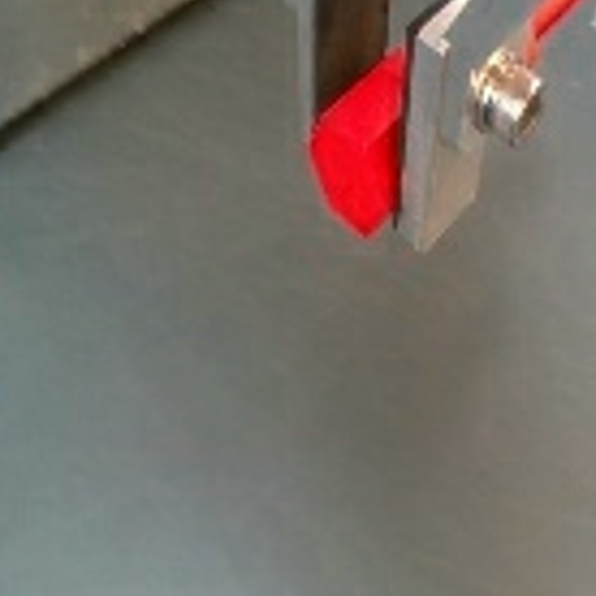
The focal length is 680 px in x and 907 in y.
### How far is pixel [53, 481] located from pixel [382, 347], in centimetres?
About 9.7cm.

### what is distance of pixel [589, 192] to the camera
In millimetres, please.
About 226mm.

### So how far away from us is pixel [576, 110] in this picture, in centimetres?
About 24.4cm.

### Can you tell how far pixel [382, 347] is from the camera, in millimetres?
About 203mm.

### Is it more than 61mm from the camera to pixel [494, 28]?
Yes.

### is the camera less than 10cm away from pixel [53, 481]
No.

